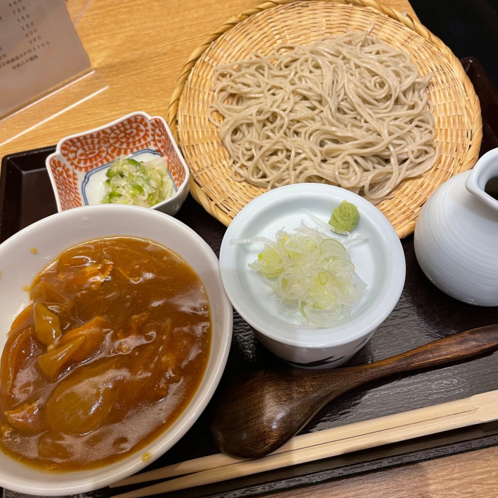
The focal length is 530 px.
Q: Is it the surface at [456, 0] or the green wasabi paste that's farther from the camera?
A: The surface at [456, 0].
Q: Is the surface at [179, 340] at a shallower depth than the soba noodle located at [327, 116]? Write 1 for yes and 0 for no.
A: 1
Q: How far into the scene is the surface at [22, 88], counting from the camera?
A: 14.3 inches.
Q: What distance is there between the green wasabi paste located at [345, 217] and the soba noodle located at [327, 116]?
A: 4.3 inches.
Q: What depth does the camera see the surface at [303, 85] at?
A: 14.2 inches.
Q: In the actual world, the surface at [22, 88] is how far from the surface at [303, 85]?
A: 7.6 inches.
